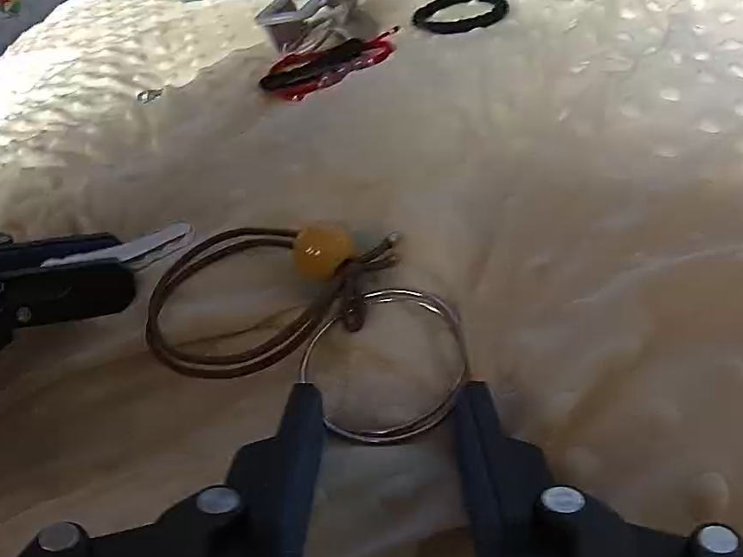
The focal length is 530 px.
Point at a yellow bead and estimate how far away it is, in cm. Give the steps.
Location: (323, 246)
Endpoints: (298, 270), (342, 228)
Span in the image = sqrt((342 - 298)^2 + (270 - 228)^2) = 61 px
Physical span: about 1.8 cm
Depth = focal length * physical span / span in the image = 530 * 1.8 / 61 = 15.6 cm
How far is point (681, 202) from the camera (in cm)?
14.0
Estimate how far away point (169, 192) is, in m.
0.189
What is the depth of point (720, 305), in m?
0.115
